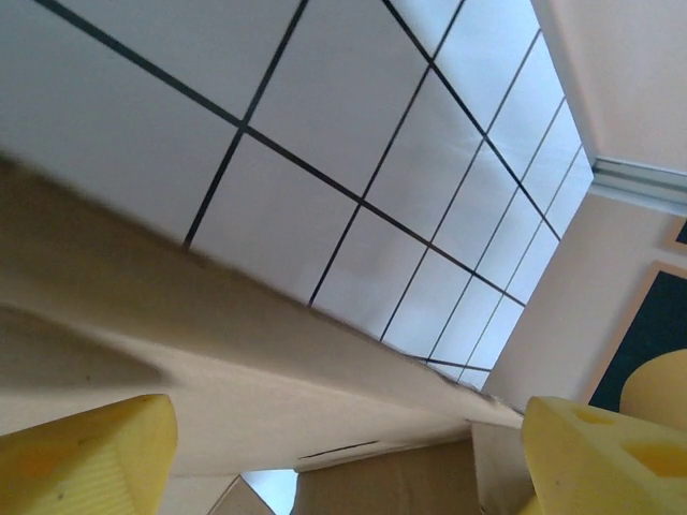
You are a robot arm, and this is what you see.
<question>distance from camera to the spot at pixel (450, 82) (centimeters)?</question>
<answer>That's 29 centimeters.</answer>
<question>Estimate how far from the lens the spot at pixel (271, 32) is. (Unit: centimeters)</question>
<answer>It's about 19 centimeters away.</answer>
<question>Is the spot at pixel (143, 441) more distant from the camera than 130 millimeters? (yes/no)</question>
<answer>No.</answer>
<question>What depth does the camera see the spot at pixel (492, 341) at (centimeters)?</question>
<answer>It's 54 centimeters away.</answer>
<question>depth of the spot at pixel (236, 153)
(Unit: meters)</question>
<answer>Maybe 0.21 meters.</answer>
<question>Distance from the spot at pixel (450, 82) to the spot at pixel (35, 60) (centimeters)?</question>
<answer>The distance is about 24 centimeters.</answer>
